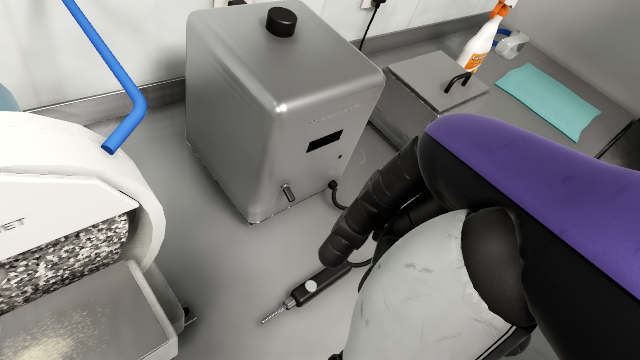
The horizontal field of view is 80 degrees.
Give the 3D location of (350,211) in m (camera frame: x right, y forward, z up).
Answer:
(0.023, 0.295, -0.024)

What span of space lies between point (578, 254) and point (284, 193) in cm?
52.7

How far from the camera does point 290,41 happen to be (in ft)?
1.840

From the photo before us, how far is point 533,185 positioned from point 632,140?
4.970ft

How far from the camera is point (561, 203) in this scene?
104mm

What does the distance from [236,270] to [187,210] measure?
13.9cm

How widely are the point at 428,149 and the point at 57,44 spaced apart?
0.636 m

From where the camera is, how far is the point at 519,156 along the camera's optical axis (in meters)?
0.131

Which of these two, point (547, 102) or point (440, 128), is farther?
point (547, 102)

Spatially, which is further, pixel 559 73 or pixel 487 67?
pixel 559 73

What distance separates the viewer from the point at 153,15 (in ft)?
2.134

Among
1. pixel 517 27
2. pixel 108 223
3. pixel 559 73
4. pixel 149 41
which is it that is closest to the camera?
pixel 108 223

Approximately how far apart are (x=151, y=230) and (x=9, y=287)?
0.132 m

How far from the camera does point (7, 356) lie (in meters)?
0.353

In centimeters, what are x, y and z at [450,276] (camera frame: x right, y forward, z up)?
(4.1, 12.0, -3.0)

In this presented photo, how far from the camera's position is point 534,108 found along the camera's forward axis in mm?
1217

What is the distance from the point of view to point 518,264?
112 millimetres

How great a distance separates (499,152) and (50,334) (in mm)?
432

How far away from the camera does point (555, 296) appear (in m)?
0.094

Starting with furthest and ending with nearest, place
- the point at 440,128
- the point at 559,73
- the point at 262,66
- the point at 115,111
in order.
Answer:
the point at 559,73 > the point at 115,111 > the point at 262,66 > the point at 440,128

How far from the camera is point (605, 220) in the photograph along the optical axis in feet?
0.300

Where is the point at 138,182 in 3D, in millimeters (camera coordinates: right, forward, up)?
(-164, 346, -2)

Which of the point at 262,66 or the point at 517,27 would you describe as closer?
the point at 262,66
